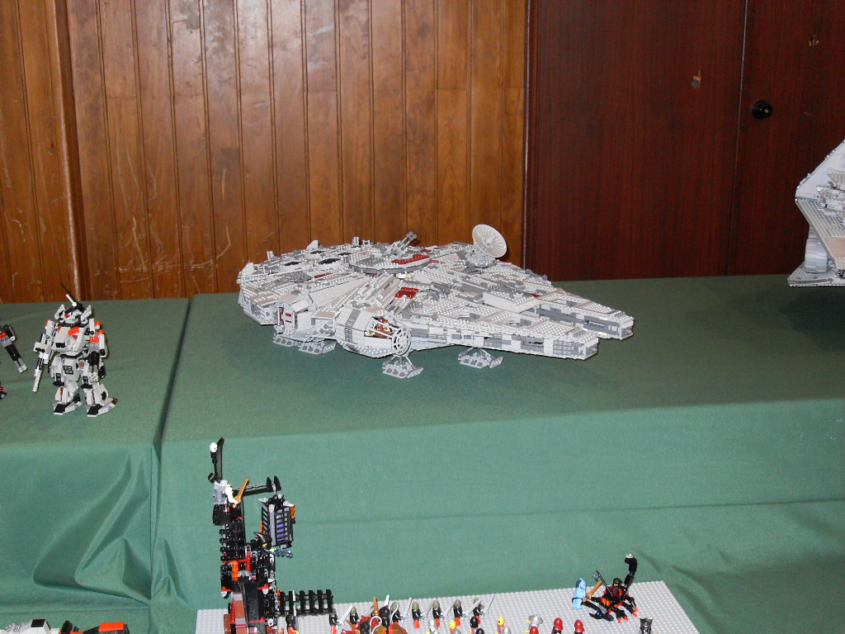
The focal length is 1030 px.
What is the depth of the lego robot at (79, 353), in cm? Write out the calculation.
Edges: (67, 290), (87, 415)
Actual size ≈ 20.5 cm
Apparent size = √((87 − 67)² + (415 − 290)²) = 127 px
Distance = focal length × actual size / apparent size = 1030 × 20.5 / 127 = 166.3 cm
